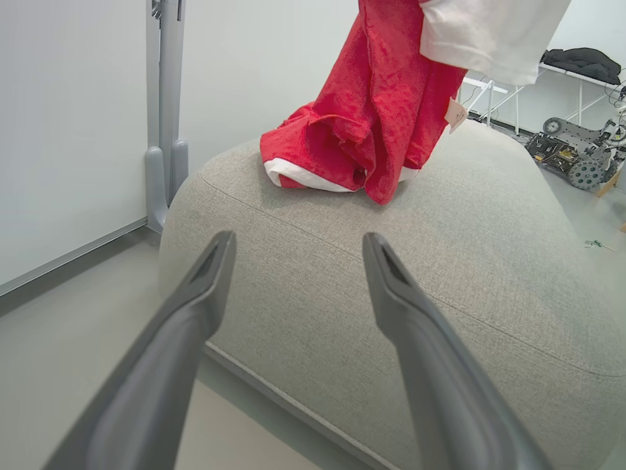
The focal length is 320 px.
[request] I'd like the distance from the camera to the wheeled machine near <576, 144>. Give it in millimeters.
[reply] 2223 millimeters
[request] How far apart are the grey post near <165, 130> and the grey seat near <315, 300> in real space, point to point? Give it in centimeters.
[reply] 49.9 centimeters
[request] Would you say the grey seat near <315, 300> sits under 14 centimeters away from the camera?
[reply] Nope
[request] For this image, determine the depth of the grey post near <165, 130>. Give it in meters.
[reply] 0.619 meters
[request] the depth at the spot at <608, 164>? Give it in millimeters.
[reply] 2109 millimeters
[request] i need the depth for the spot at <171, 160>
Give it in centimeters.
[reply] 66.0 centimeters
